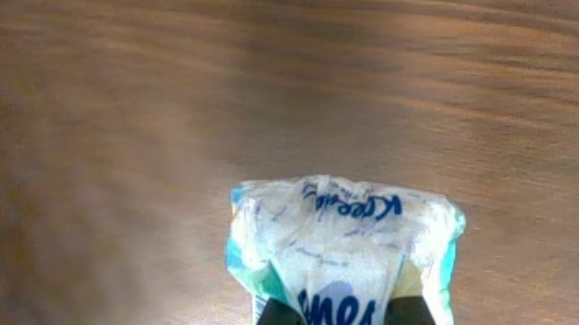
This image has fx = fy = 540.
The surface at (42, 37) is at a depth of 198 mm.
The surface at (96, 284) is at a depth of 242 mm.
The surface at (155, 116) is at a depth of 184 mm.
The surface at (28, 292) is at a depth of 274 mm.
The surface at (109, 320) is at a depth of 248 mm.
